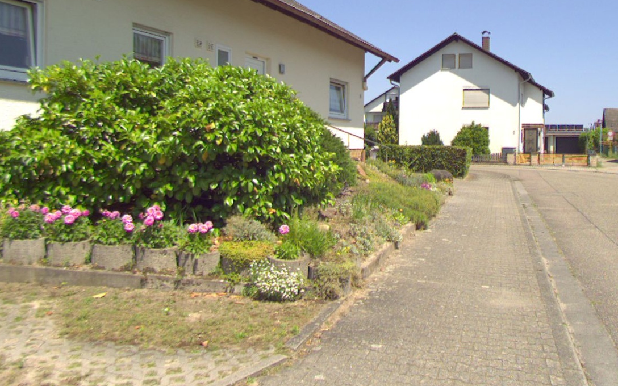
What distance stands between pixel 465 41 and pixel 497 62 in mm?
2880

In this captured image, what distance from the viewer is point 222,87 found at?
19.0ft

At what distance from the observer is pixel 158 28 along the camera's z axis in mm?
9890

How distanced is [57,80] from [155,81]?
3.24 ft

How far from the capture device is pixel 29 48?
793 cm

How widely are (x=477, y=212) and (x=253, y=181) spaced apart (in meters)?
7.40

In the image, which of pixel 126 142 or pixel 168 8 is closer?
pixel 126 142

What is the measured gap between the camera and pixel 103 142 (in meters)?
6.04

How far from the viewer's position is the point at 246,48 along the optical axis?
12.2m

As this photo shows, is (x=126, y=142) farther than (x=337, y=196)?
No

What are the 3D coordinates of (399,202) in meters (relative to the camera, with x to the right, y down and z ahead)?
(1.56, 0.16, 9.61)

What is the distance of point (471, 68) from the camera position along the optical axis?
40.8 meters

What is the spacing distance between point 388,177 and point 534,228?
12.1ft

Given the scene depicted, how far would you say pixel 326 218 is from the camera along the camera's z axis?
725cm

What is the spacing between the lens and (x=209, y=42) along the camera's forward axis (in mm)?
11109

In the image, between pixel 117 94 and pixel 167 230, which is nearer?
pixel 167 230

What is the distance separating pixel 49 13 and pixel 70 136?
288cm

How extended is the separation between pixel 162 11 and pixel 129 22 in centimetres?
84

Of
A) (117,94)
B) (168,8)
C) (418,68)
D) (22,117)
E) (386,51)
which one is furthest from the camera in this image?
(418,68)

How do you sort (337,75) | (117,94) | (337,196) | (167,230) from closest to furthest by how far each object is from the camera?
(167,230) → (117,94) → (337,196) → (337,75)

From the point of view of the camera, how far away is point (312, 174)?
6398 mm

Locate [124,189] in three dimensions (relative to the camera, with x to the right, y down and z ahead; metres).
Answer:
(-1.83, -0.04, 5.91)

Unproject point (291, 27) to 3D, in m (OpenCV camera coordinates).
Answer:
(-0.43, -3.98, 13.93)
